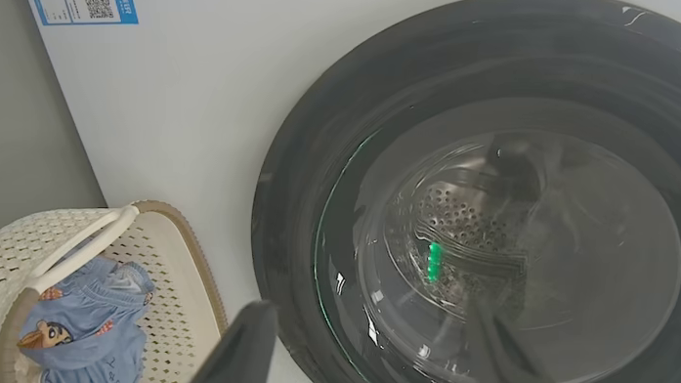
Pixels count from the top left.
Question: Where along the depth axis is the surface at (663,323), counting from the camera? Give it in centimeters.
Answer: 39.7 cm

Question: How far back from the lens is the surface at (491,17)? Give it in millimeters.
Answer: 314 mm

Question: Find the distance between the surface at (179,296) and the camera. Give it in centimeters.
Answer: 55.7 cm

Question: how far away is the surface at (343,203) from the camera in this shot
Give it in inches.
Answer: 16.6 in

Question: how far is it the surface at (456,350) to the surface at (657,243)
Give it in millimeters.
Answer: 229 mm

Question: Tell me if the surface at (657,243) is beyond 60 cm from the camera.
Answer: no

